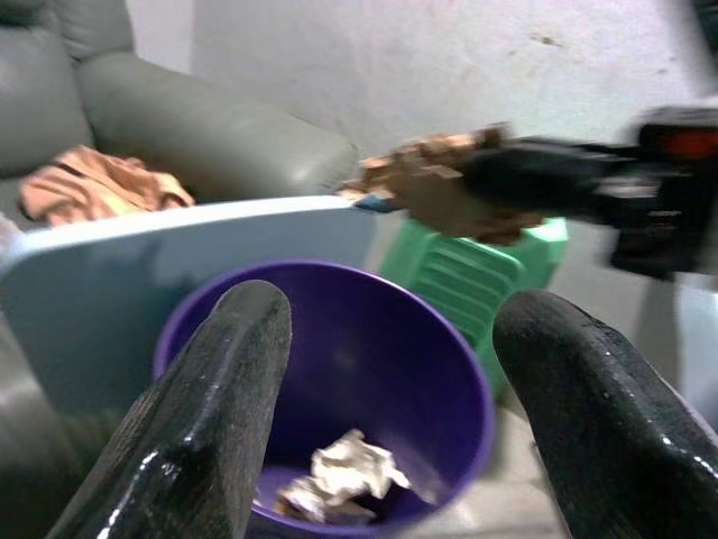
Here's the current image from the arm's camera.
depth reading for the surface at (29, 423) ... 44.7 centimetres
sensor-to-surface at (121, 204) distance ... 76.0 centimetres
lens-to-surface at (82, 437) distance ... 46.8 centimetres
how much farther the surface at (60, 64) is than the surface at (35, 440) ... 41.1 centimetres
point-to-point distance the surface at (121, 204)–the surface at (60, 64) ... 34.9 centimetres
